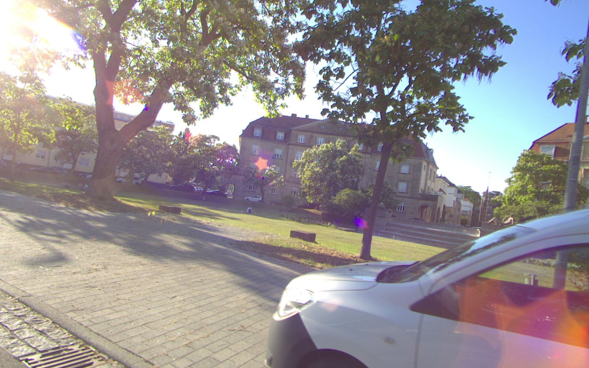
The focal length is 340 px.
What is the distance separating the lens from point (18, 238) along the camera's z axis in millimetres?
6755

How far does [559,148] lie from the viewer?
6096 cm

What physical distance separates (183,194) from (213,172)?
7.52 m

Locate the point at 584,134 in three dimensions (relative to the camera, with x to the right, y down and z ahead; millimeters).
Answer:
(4280, -694, 5116)

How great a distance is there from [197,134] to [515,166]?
48.3 meters

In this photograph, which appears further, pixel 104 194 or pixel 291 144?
pixel 291 144

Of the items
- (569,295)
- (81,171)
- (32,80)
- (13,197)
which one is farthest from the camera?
(81,171)

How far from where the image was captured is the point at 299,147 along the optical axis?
80.2 meters

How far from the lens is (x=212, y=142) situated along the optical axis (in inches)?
2349

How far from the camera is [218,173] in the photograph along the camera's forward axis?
5664cm

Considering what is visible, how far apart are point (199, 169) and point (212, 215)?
99.9 ft

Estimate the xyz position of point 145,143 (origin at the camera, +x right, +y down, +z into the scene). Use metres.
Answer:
(-23.46, -6.14, 54.56)

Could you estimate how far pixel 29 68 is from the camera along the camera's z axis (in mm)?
15289

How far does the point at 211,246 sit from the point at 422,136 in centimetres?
563

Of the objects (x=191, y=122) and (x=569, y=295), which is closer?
(x=569, y=295)

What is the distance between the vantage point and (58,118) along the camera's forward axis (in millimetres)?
19433

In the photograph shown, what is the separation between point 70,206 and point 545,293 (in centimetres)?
1411

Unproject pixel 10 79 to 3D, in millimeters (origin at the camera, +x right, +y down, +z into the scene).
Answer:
(-14866, -5242, 18362)

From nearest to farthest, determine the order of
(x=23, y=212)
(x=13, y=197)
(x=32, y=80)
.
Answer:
1. (x=23, y=212)
2. (x=13, y=197)
3. (x=32, y=80)

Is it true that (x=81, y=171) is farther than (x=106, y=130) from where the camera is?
Yes

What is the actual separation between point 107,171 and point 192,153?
44922mm

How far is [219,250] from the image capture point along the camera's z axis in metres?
7.95

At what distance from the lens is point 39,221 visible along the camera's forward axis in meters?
8.87
